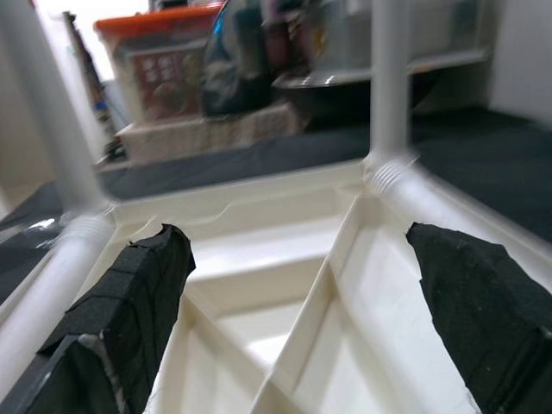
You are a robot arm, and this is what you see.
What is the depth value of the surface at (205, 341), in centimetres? roughly 22.4 cm
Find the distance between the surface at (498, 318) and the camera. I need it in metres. roughly 0.067 m
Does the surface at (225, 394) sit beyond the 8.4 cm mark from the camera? yep
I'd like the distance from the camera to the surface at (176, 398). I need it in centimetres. roughly 19.0 cm
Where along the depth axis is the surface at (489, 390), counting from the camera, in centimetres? roughly 7.0 cm
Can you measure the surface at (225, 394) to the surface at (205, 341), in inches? roughly 1.7 in
